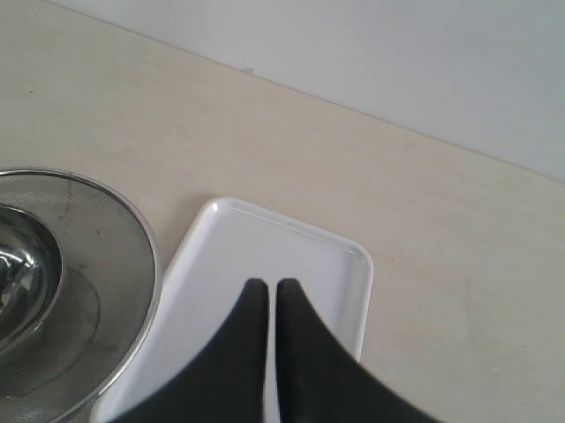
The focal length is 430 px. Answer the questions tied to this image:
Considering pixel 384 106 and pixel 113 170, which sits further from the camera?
pixel 384 106

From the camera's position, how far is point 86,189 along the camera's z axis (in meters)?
0.383

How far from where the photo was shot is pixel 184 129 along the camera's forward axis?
1.810 feet

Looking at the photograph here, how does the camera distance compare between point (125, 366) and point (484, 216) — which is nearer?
point (125, 366)

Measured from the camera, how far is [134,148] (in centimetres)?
51.4

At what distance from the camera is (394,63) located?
57.0cm

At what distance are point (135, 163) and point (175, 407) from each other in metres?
0.468

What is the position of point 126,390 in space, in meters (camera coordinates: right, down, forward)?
(-0.123, 0.158, 0.352)

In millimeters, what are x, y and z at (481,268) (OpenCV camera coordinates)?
(233, 87, 507)

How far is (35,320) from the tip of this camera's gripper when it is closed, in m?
0.268

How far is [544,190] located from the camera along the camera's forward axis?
2.039 feet

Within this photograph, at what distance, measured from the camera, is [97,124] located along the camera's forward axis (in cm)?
52.5

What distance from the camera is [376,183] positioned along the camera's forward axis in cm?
56.3

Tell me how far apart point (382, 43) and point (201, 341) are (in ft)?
1.356

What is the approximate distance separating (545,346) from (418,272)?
14.4 centimetres

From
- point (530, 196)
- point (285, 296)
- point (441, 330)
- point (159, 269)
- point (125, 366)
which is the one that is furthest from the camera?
point (530, 196)

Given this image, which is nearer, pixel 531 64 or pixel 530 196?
pixel 531 64

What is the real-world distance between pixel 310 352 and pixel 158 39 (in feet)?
2.107

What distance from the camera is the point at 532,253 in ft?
1.766

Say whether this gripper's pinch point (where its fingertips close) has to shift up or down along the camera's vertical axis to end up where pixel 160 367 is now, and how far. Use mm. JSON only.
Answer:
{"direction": "down", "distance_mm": 115}

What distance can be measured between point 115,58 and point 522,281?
593 mm

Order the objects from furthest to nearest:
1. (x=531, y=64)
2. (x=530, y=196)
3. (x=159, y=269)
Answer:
(x=530, y=196), (x=531, y=64), (x=159, y=269)

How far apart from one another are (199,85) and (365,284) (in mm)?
356

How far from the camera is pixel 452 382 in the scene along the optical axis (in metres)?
0.412

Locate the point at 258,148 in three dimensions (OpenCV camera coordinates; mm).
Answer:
(-28, -58, 558)

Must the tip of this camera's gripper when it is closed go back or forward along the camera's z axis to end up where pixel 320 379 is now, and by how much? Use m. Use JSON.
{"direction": "back", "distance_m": 0.049}

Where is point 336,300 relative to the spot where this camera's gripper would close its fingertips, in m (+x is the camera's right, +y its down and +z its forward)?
(0.058, 0.078, 0.322)
